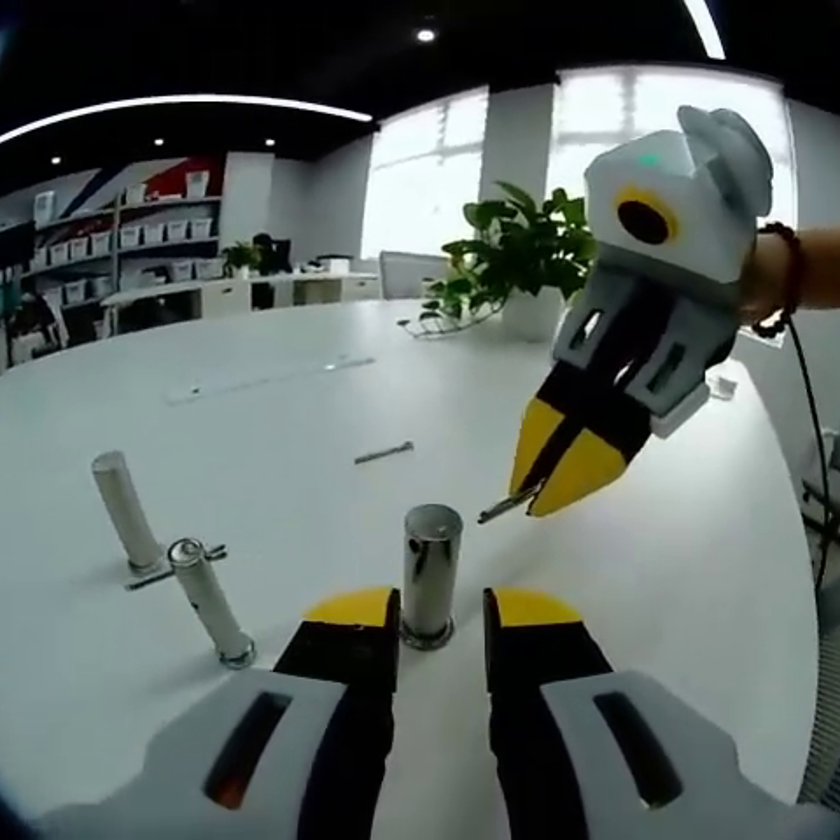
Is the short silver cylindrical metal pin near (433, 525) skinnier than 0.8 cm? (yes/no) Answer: no
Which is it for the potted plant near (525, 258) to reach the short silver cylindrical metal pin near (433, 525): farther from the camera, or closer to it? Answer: closer
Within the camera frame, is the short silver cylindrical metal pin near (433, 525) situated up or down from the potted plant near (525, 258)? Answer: down
